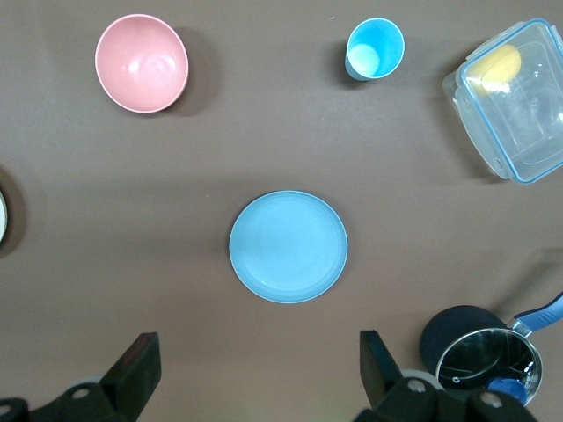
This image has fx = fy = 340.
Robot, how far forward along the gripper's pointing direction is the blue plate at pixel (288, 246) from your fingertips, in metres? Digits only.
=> 0.434
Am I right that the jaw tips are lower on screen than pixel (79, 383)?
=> no
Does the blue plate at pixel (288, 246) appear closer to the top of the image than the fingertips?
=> yes
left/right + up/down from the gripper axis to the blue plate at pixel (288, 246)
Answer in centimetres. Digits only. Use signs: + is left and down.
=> (-2.3, 5.1)
